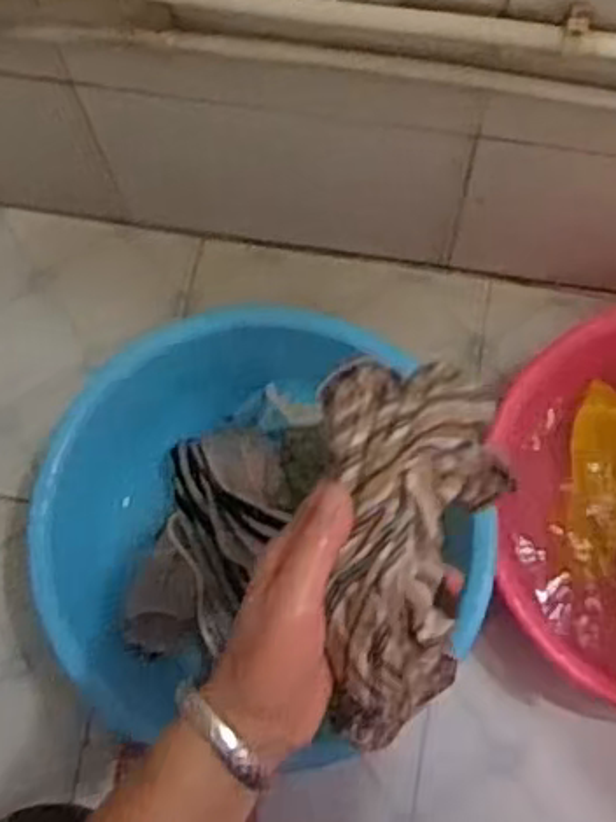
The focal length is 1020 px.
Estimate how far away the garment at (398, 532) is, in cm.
48.1
